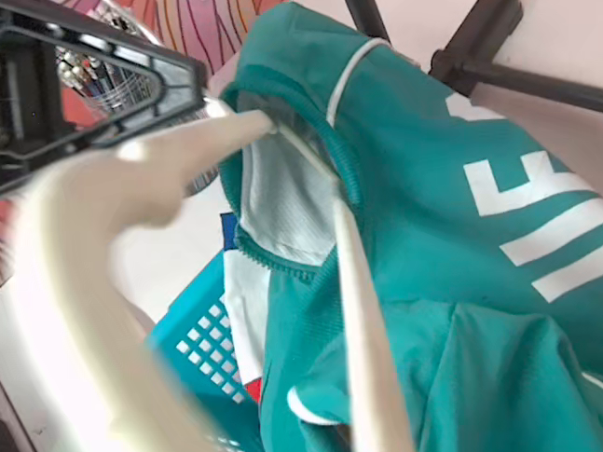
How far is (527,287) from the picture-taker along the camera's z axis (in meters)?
0.289

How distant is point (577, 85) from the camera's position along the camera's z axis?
1.724 feet

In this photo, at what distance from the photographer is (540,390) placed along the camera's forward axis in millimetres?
233

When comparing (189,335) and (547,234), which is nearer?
(547,234)

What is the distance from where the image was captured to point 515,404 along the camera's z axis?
23.6 centimetres

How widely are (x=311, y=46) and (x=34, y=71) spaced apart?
172 millimetres

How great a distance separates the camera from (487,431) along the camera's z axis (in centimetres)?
23.0

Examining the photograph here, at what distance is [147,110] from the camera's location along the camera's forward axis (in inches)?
8.62

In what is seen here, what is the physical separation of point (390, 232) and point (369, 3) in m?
0.218

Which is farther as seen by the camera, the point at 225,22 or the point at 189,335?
the point at 225,22

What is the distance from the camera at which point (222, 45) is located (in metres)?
0.838

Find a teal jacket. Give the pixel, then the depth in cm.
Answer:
(513,283), 29.1 cm

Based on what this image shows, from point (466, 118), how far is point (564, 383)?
166mm

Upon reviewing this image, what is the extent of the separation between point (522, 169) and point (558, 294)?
0.075m

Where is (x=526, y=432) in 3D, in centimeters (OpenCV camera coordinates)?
(8.4, 7.1, 23.2)

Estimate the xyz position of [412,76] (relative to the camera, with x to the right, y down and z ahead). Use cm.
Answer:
(6.7, -8.3, 36.0)

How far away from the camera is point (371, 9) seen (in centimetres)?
46.9
